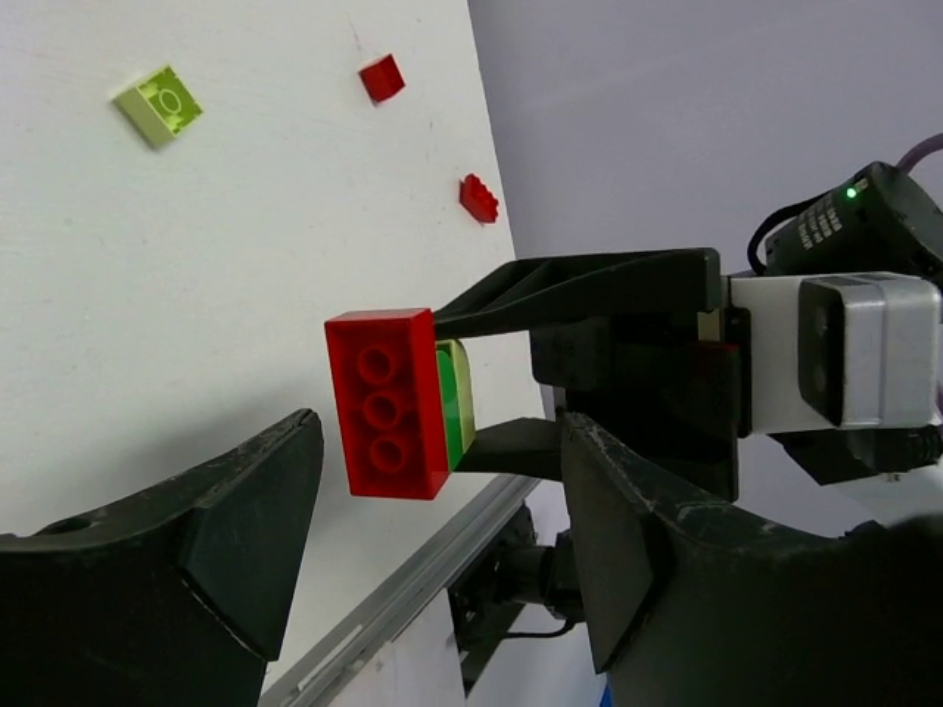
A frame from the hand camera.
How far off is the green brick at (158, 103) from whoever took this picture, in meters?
0.325 m.

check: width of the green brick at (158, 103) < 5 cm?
Yes.

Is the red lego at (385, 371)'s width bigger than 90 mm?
No.

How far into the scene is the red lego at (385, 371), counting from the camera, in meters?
0.196 m.

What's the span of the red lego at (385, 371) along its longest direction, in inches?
2.6 in.

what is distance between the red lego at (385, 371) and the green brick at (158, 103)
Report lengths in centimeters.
24.6 cm.

